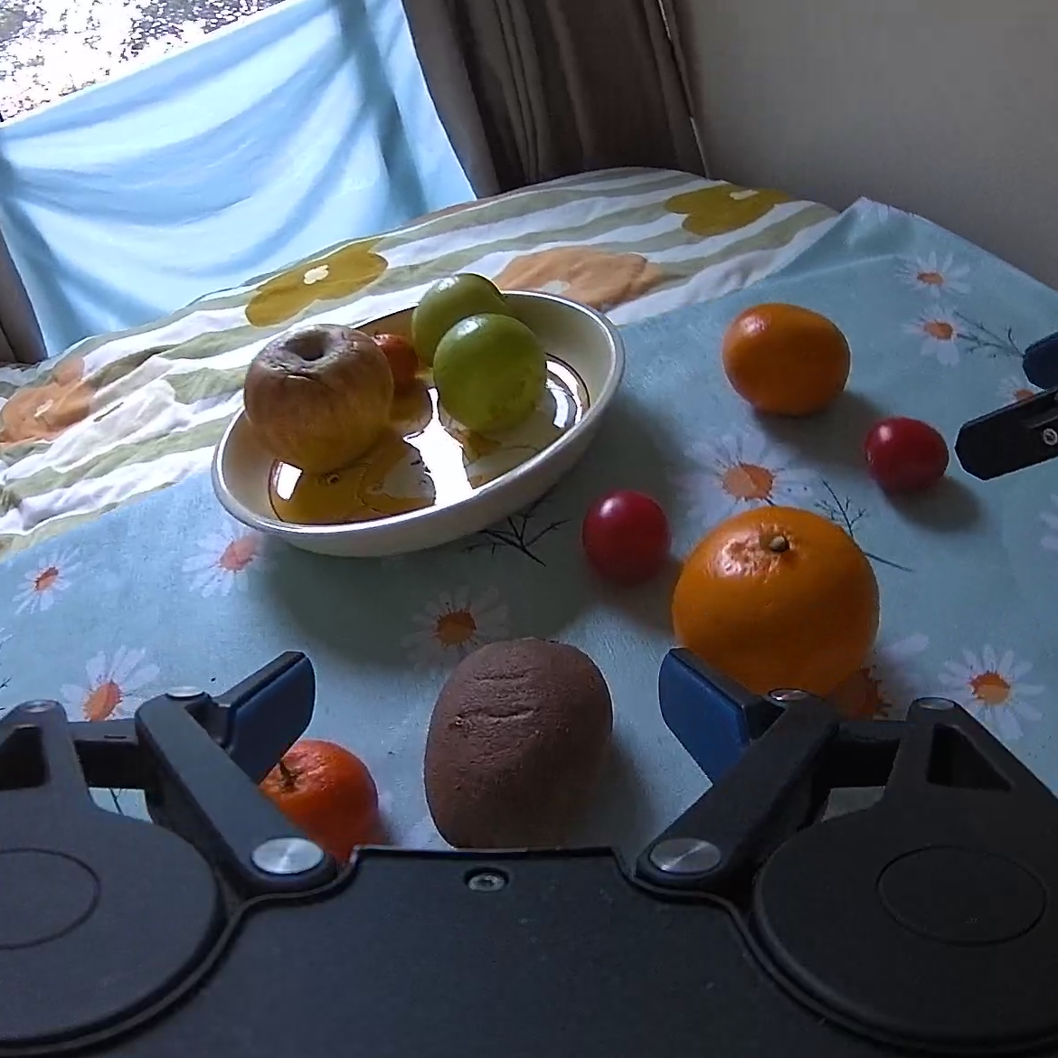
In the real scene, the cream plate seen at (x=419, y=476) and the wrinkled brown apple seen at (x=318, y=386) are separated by 6.0 cm, point to point.
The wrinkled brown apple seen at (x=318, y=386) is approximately 6.8 cm in width.
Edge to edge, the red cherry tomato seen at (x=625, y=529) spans 3.0 cm.
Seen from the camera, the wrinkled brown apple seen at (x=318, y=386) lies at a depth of 28.1 cm.
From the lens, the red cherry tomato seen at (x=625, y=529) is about 22.3 cm away.
